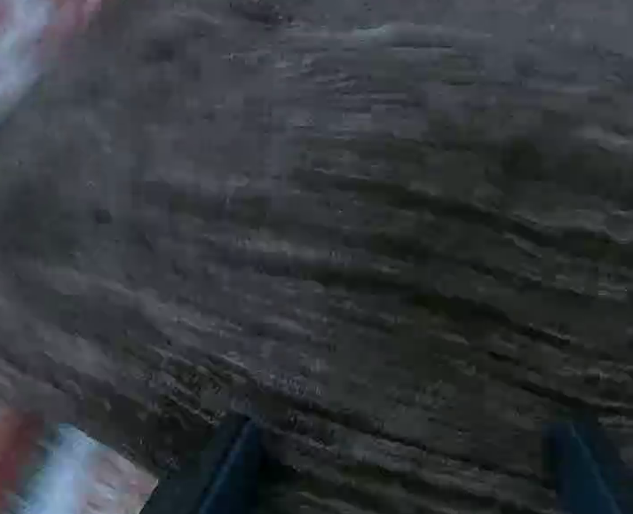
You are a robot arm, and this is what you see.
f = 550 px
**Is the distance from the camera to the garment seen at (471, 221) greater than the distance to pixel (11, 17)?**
nope

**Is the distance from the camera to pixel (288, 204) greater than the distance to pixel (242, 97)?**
nope

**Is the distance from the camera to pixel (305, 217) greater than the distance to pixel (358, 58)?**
nope

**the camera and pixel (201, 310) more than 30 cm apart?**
nope

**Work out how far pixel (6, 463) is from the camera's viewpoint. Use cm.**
around 14.0 cm

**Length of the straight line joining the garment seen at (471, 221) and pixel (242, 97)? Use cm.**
around 10.4 cm

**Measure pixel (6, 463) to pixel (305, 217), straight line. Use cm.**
around 12.0 cm

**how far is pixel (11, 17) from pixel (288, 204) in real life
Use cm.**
around 43.8 cm

